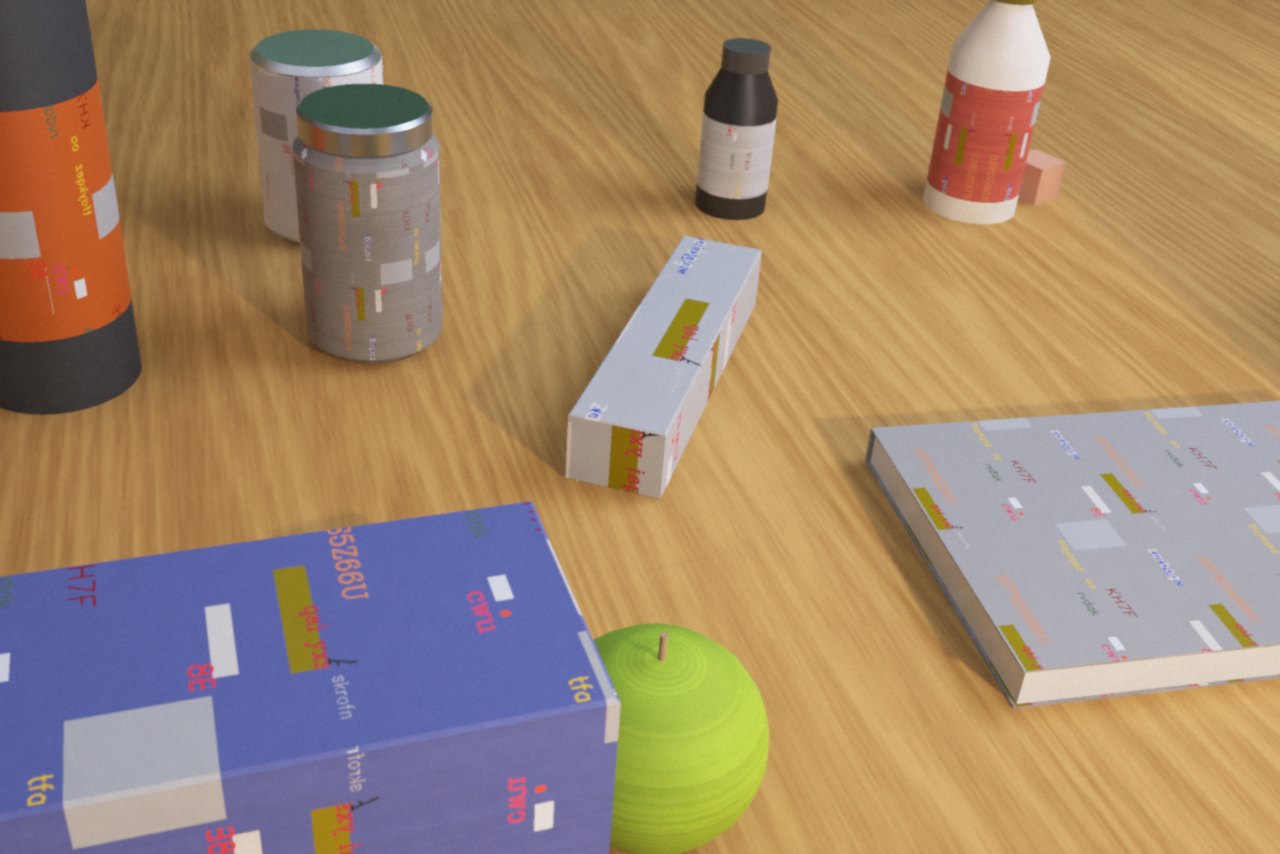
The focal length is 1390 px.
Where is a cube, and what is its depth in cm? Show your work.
Position in the image: (1041, 178)
Edge pixels: (1035, 204), (1047, 155)
Size in pixels = sqrt((1047 - 1035)^2 + (204 - 155)^2) = 50 px
Real size: about 3.4 cm
Distance from the camera = focal length * real size / size in pixels = 1390 * 3.4 / 50 = 94.5 cm
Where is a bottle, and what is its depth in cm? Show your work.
Position in the image: (737, 133)
Edge pixels: (729, 219), (747, 38)
Size in pixels = sqrt((747 - 729)^2 + (219 - 38)^2) = 182 px
Real size: about 11.3 cm
Distance from the camera = focal length * real size / size in pixels = 1390 * 11.3 / 182 = 86.3 cm
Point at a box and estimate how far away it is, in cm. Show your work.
Position in the image: (663, 369)
Edge pixels: (616, 340), (713, 388)
Size in pixels = sqrt((713 - 616)^2 + (388 - 340)^2) = 108 px
Real size: about 5.4 cm
Distance from the camera = focal length * real size / size in pixels = 1390 * 5.4 / 108 = 69.5 cm
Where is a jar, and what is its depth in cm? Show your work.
Position in the image: (369, 221)
Edge pixels: (365, 83), (369, 363)
Size in pixels = sqrt((369 - 365)^2 + (363 - 83)^2) = 280 px
Real size: about 13.9 cm
Distance from the camera = focal length * real size / size in pixels = 1390 * 13.9 / 280 = 69.0 cm
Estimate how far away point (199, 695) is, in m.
0.239
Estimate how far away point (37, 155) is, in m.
0.596
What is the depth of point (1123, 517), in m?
0.614
